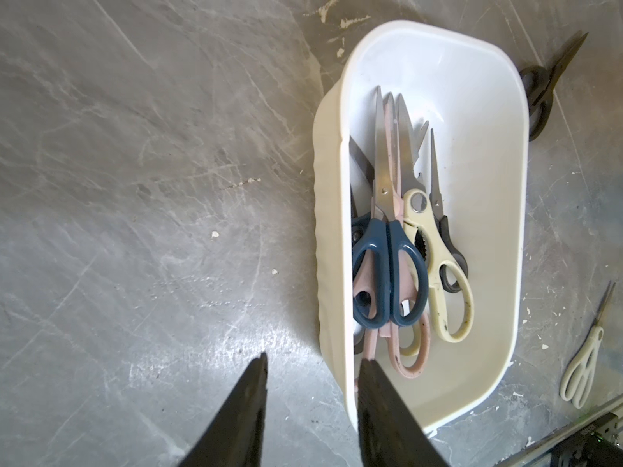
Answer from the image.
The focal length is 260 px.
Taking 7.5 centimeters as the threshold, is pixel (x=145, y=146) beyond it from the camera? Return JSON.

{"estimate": true}

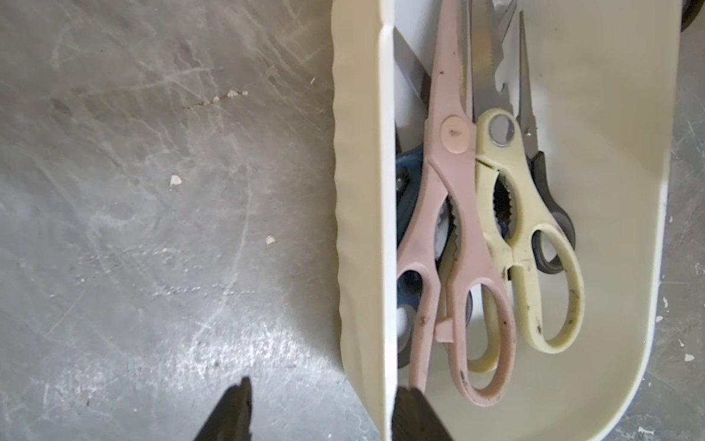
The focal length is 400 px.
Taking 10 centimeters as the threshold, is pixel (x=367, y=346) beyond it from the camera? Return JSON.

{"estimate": true}

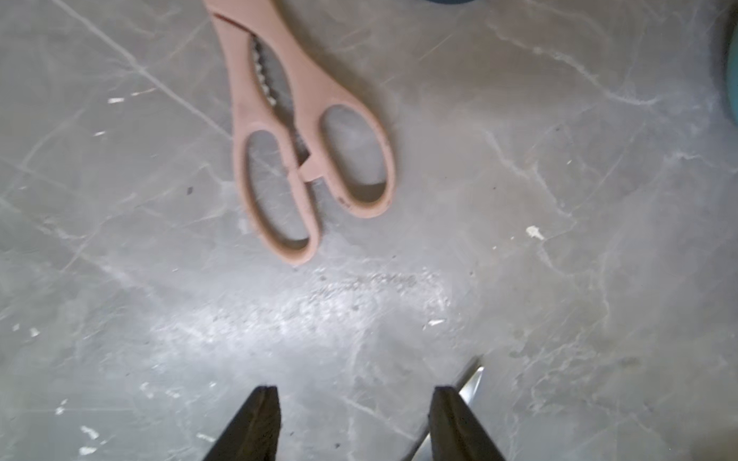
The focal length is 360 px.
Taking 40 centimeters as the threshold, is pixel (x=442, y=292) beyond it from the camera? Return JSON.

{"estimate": false}

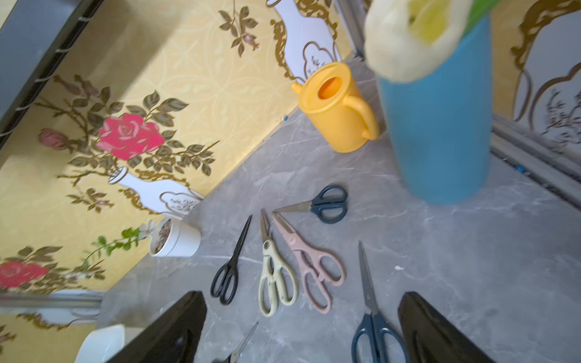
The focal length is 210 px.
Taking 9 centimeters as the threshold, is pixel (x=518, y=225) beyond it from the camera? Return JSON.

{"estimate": true}

